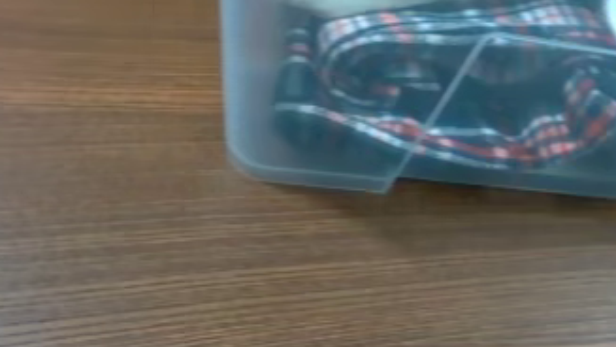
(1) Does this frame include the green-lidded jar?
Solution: no
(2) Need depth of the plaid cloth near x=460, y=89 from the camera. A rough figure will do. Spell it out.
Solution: nine inches
